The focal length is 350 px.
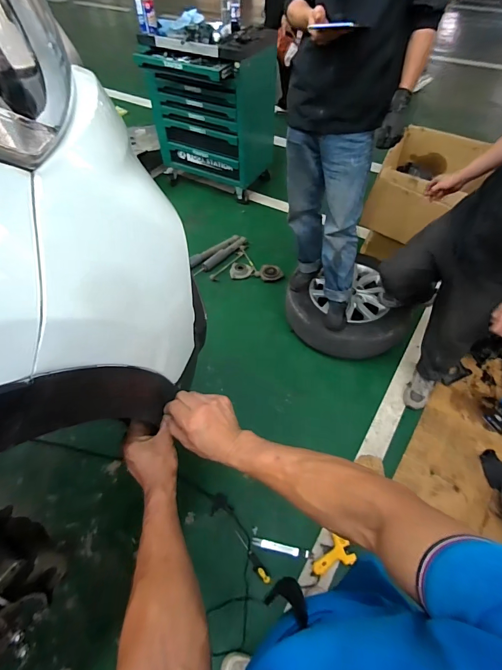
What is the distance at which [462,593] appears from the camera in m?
0.256

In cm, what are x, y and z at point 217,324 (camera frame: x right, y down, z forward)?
(-17.5, -5.3, 186.4)

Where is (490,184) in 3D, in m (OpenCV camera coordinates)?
(0.713, -0.447, 1.049)

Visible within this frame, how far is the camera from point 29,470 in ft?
5.363

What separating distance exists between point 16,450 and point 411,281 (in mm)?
2041

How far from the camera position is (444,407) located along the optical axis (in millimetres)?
1657

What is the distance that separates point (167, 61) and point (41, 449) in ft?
7.412

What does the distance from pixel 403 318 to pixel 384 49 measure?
3.641 feet

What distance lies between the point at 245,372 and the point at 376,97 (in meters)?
1.237

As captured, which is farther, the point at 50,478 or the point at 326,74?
the point at 50,478

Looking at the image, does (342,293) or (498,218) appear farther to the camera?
(342,293)

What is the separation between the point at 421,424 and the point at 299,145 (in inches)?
51.10

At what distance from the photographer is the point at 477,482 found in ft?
4.772

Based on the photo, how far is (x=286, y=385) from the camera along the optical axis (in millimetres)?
1716

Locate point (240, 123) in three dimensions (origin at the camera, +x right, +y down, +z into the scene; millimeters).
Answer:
(-66, -1390, 2315)

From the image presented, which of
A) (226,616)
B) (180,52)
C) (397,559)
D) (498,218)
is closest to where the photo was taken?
(397,559)

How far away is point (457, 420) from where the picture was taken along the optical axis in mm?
1620

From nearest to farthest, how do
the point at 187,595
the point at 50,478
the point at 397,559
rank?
the point at 397,559 < the point at 187,595 < the point at 50,478

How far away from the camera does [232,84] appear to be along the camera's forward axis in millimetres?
2093

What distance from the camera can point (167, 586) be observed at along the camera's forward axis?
0.393 metres

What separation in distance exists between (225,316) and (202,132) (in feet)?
4.863

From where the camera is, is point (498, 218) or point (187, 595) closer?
point (187, 595)

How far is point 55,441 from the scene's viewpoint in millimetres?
1654
